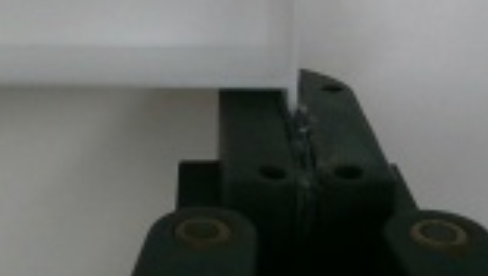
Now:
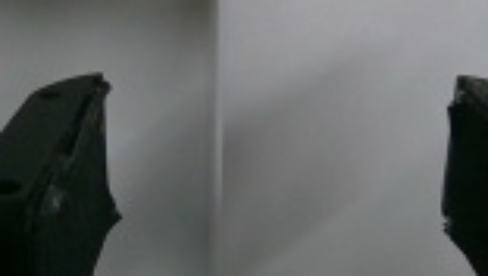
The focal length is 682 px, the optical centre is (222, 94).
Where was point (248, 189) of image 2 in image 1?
hidden
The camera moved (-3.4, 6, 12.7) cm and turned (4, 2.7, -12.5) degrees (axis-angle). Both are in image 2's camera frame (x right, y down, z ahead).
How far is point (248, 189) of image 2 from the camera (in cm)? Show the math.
Same point in image 1: hidden, so can't triangulate
Depth ~ 13.8 cm
